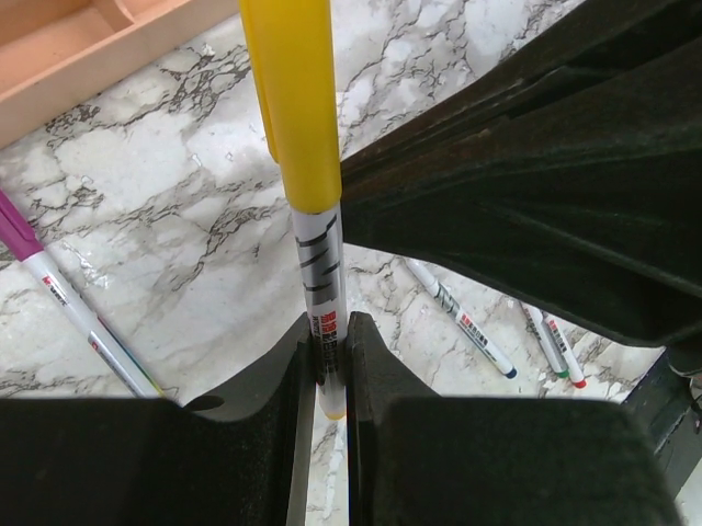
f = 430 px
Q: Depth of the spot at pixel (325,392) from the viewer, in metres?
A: 0.13
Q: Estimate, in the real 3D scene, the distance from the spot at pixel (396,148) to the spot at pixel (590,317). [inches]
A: 2
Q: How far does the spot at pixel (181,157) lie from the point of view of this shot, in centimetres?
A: 22
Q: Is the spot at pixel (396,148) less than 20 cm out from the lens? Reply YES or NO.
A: YES
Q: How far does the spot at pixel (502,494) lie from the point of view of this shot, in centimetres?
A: 3
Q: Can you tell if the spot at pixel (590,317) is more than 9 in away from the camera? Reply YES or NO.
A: NO
